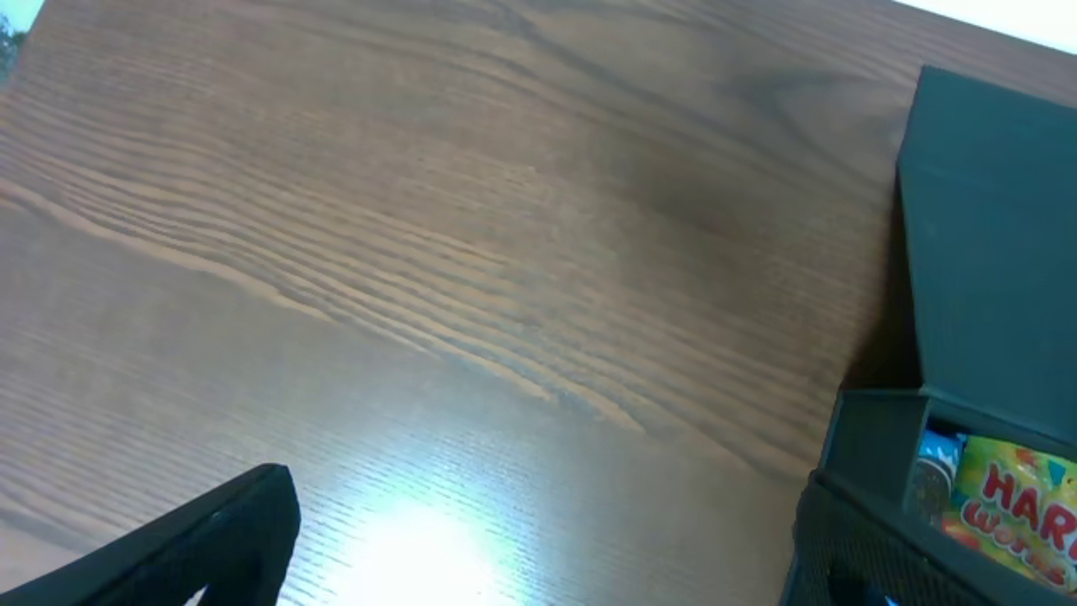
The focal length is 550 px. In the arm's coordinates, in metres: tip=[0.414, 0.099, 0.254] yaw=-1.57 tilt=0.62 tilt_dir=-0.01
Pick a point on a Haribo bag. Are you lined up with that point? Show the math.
Haribo bag: pixel (1010, 495)
Spot straight below the gripper: (538, 421)
Error right in the image ~ 0.290 m
Error up in the image ~ -0.042 m
Image right, in the arm's axes = (cos(yaw), sin(yaw)) = (cos(-1.57), sin(-1.57)) = (0.001, -1.000)
Image up, in the arm's axes = (-sin(yaw), cos(yaw)) = (1.000, 0.001)
Move = error right * image right + error up * image up = 0.290 * (0.001, -1.000) + (-0.042) * (1.000, 0.001) = (-0.042, -0.290) m
New position = tip + move = (0.414, 0.099) + (-0.042, -0.290) = (0.372, -0.191) m
Length of the move = sqrt((-0.042)**2 + (-0.290)**2) = 0.293 m
Lined up (within 0.02 m)? 0.293 >= 0.02, so no
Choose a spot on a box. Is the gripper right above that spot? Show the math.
Box: pixel (993, 253)
Spot straight below the gripper: (538, 421)
Error right in the image ~ 0.293 m
Error up in the image ~ 0.109 m
Image right, in the arm's axes = (cos(yaw), sin(yaw)) = (cos(-1.57), sin(-1.57)) = (0.001, -1.000)
Image up, in the arm's axes = (-sin(yaw), cos(yaw)) = (1.000, 0.001)
Move = error right * image right + error up * image up = 0.293 * (0.001, -1.000) + 0.109 * (1.000, 0.001) = (0.109, -0.293) m
New position = tip + move = (0.414, 0.099) + (0.109, -0.293) = (0.523, -0.194) m
Length of the move = sqrt(0.109**2 + (-0.293)**2) = 0.313 m
Lined up (within 0.02 m)? 0.313 >= 0.02, so no
